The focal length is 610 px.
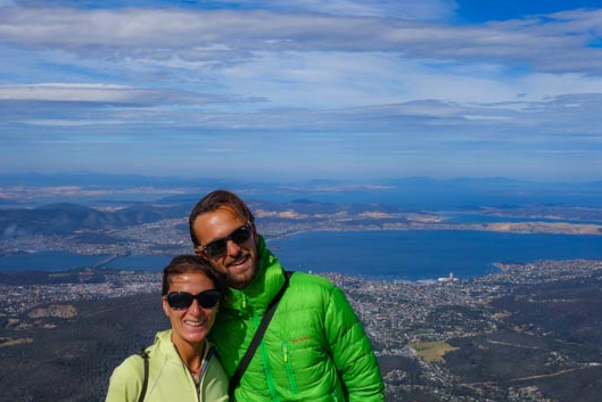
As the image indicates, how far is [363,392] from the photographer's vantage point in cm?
346

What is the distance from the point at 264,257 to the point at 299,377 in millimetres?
686

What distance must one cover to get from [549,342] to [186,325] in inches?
3054

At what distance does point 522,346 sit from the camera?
70.3 metres

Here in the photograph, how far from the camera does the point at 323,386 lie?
3419 millimetres

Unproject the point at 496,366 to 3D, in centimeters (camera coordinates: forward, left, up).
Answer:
(6091, -1891, -1609)

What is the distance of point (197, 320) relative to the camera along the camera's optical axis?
10.4 ft

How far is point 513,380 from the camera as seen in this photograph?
5740cm

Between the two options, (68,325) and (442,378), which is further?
(68,325)

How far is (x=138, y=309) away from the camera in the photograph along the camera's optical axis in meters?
72.0

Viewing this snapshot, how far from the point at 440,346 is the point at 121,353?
34.0 meters

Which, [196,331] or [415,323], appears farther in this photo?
[415,323]

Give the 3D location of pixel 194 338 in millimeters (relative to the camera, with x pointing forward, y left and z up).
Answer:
(3139, 556, -717)

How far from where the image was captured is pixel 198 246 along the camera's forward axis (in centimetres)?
347

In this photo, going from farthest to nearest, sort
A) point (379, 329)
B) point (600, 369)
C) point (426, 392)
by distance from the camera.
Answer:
point (379, 329) > point (600, 369) > point (426, 392)

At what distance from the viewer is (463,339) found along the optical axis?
233 ft

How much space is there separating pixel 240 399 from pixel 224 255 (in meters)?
0.83

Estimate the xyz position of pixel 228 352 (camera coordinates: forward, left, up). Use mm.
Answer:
(3452, 416, -862)

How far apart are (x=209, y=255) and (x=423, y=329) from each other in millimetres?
75578

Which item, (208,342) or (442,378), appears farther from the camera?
(442,378)

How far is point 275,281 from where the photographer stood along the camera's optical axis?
11.1ft

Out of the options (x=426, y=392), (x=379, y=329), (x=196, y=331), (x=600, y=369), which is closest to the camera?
(x=196, y=331)

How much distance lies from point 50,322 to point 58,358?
15351 millimetres
